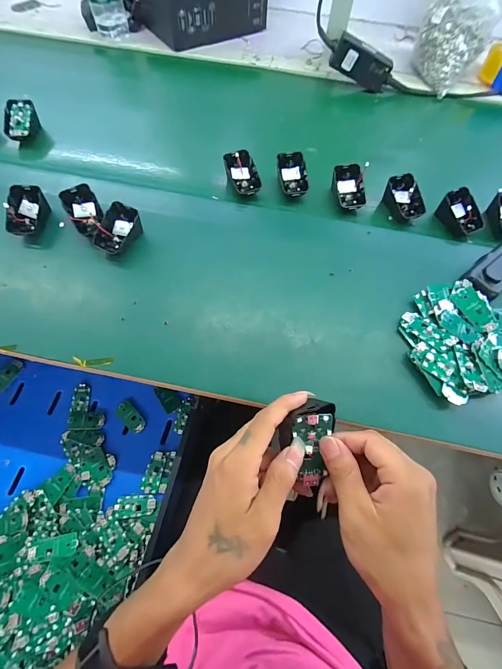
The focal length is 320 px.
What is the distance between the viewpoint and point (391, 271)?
0.446m

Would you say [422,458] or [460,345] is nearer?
[460,345]

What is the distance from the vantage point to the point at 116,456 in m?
0.556

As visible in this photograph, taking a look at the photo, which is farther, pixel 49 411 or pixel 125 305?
pixel 49 411

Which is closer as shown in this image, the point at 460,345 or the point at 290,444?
the point at 290,444

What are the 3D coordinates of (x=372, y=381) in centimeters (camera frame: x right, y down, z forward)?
(15.0, 5.9, 39.8)

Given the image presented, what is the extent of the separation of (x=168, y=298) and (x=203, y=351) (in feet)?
0.290

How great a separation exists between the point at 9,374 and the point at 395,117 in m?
0.962

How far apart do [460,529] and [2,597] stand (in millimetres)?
1128

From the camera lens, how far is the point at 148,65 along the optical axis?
2.504 ft

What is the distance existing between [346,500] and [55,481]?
20.07 inches

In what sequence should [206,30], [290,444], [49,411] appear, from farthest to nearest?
[206,30] → [49,411] → [290,444]

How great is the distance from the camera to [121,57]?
74.2 cm

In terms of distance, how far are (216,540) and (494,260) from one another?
48.5 cm

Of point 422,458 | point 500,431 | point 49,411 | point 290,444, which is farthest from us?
point 422,458

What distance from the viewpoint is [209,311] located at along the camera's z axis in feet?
1.404

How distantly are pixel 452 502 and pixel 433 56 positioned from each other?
1177 millimetres

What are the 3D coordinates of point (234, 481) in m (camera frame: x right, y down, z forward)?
(-0.011, 0.101, 0.221)

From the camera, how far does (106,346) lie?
40.1cm

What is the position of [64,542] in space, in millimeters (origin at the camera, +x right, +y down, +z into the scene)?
(-281, 313, 482)

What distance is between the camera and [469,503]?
0.984 metres

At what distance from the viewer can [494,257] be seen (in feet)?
1.450

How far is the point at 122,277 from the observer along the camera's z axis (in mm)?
435
